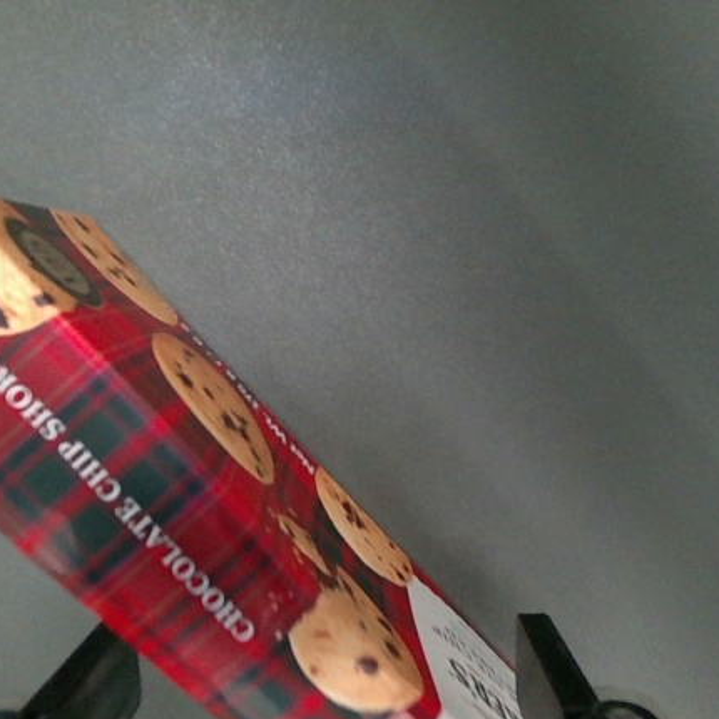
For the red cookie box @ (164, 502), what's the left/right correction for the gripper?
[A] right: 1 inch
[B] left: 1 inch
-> [B] left: 1 inch
